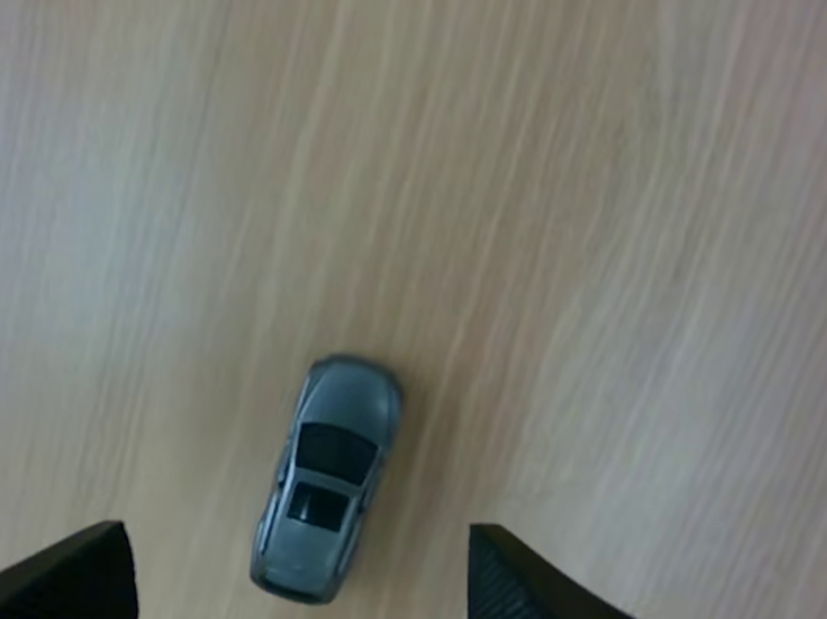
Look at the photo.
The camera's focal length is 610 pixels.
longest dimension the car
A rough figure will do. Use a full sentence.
At full length, the car measures close to 7 cm.
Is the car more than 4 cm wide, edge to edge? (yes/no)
no
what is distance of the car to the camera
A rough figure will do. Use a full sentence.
The camera is separated from the car by 16 cm.
